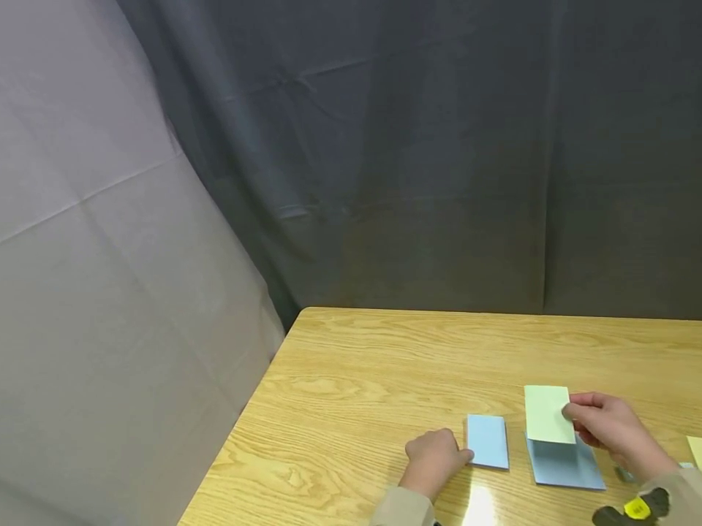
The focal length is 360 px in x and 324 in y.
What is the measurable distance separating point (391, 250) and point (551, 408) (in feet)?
1.259

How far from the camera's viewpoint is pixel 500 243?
25.10 inches

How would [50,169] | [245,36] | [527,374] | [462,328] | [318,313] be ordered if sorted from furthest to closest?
[318,313], [462,328], [527,374], [245,36], [50,169]

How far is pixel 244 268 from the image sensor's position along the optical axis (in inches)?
27.16

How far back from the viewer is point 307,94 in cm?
58.0

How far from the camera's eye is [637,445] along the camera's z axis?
1.232 feet

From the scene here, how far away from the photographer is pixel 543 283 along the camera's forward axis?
0.665m

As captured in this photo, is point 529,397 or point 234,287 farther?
point 234,287

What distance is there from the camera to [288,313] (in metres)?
0.933

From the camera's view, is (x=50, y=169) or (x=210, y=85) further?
(x=210, y=85)

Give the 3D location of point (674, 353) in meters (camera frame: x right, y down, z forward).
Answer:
(0.498, 0.156, 0.589)

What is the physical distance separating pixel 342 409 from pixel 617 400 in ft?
1.329

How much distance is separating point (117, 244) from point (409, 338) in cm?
55.6

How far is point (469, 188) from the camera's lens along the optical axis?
0.590 metres

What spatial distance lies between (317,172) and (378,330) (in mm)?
392

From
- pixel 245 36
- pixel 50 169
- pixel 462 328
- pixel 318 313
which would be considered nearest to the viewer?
pixel 50 169

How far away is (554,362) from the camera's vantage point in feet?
2.000

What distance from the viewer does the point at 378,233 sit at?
705mm

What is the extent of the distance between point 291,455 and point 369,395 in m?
0.174

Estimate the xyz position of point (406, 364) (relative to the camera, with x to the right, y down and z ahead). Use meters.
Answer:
(0.104, 0.213, 0.689)

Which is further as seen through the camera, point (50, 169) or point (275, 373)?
point (275, 373)

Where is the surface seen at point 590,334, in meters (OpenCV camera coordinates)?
(0.410, 0.137, 0.646)

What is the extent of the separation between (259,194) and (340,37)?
13.59 inches
